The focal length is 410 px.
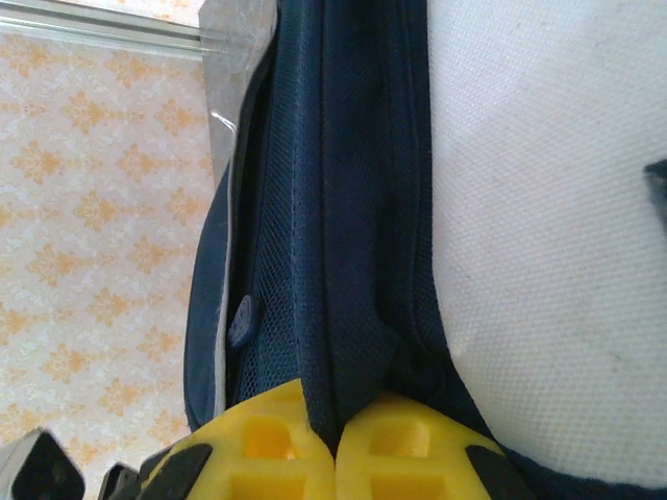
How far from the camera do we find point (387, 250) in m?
0.08

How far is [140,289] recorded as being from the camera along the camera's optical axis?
24.74 inches

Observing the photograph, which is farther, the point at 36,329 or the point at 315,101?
the point at 36,329

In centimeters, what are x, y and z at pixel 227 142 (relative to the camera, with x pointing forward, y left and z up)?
(53.9, 14.6, 13.8)

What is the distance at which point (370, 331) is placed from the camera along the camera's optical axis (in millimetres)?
72

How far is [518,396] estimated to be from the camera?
6.4 centimetres

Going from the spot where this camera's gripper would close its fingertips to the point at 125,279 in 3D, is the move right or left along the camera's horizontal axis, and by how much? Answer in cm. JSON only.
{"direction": "left", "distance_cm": 32.4}

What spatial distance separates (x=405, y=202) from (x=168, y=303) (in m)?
0.65

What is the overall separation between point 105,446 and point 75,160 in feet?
1.40

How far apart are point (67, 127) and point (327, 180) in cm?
64.4

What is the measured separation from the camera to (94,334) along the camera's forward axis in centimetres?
59.7

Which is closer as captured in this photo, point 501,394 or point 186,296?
point 501,394

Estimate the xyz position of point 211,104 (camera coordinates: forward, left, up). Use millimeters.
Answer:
(579, 181, 203)

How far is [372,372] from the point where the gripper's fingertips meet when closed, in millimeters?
25

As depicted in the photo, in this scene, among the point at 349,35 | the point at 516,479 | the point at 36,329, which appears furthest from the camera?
the point at 36,329

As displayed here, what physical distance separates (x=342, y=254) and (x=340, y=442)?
0.101 feet

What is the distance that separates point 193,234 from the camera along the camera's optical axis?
0.67 metres

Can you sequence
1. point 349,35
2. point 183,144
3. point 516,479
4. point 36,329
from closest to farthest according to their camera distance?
point 516,479, point 349,35, point 36,329, point 183,144

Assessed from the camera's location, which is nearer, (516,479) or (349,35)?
(516,479)

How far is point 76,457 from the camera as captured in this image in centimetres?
59.1

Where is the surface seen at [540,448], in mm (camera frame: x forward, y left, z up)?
(62, -31, -31)

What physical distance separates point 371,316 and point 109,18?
676 millimetres

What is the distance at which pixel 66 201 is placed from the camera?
1.874ft

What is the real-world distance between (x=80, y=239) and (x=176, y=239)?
13.3 centimetres

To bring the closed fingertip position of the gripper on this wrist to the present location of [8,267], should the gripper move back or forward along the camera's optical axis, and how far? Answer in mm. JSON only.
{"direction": "forward", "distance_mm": 445}

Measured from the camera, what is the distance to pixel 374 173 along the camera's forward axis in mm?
79

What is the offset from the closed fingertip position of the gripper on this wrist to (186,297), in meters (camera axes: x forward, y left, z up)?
(0.572, 0.249, -0.048)
